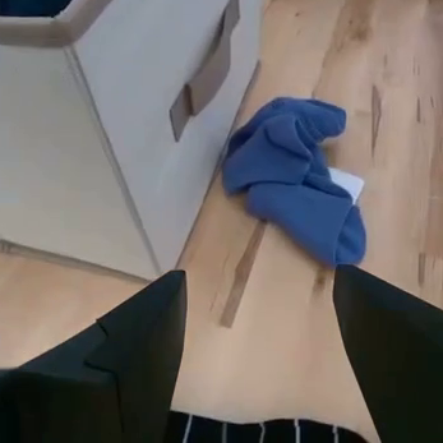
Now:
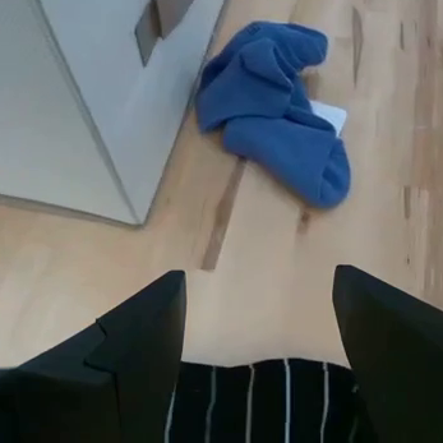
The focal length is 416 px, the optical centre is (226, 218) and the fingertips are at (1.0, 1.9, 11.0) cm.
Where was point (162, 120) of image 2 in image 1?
[190, 186]
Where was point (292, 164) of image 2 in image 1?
[310, 227]
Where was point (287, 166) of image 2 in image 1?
[305, 229]
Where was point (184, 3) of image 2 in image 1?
[215, 85]
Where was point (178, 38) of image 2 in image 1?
[207, 115]
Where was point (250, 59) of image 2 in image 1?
[273, 130]
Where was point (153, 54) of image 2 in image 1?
[185, 130]
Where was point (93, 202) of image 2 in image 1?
[122, 258]
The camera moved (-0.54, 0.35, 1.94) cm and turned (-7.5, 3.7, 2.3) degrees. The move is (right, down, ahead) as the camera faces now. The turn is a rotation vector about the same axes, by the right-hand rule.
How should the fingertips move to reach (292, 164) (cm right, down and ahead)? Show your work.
Match in image 1: (310, 227)
Lens distortion: small, but the shift is too small to rely on once the turn is undone
Estimated depth ≈ 30.3 cm
Right of the camera = (x - centre x) * depth / focal length = (292 - 226) * 30.3 / 416 = 4.8 cm
Down from the camera = (y - centre y) * depth / focal length = (164 - 218) * 30.3 / 416 = -3.9 cm
From the fingertips = (right, down, depth) - fingertips = (4.8, -3.9, 30.3) - (1.0, 1.9, 11.0) = (3.8, -5.8, 19.3) cm
Would closing now pinch that exact spot? no
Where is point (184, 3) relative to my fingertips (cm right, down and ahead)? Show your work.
Match in image 1: (215, 85)
Lens distortion: small, but the shift is too small to rely on once the turn is undone
Estimated depth ≈ 27.9 cm
Right of the camera ≈ -2.9 cm
Down from the camera ≈ -14.6 cm
From the fingertips = (right, down, depth) - fingertips = (-2.9, -14.6, 27.9) - (1.0, 1.9, 11.0) = (-3.9, -16.5, 16.9) cm
Would closing now pinch that exact spot? no
